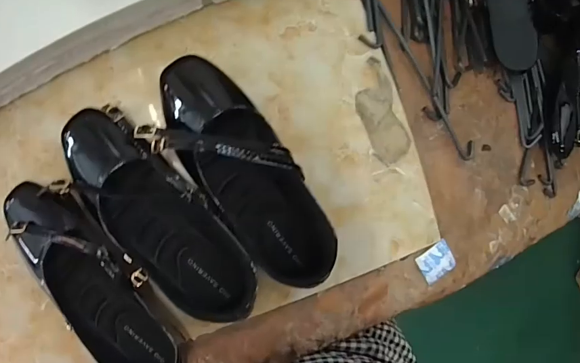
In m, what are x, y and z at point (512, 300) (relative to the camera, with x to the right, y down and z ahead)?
(0.805, 0.394, 1.285)

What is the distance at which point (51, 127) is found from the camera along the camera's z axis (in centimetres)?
34.5

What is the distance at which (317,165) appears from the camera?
0.394 m

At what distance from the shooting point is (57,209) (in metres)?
0.318

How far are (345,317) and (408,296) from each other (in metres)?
0.076

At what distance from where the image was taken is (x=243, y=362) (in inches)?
15.01

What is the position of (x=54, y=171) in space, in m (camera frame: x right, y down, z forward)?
(-0.218, -0.014, 0.345)

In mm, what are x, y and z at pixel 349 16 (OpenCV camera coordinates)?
(64, -169, 401)

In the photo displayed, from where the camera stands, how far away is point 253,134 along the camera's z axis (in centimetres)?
37.7

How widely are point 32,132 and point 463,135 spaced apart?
1.462 ft

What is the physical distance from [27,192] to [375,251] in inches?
13.13

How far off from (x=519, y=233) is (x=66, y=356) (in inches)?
20.80

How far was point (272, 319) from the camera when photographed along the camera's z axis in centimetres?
38.7

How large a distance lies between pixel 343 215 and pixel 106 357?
0.258m

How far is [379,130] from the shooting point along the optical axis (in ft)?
1.326

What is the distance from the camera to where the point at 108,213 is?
34.2cm

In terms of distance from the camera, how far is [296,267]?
13.94 inches

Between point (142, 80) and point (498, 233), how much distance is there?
1.371ft
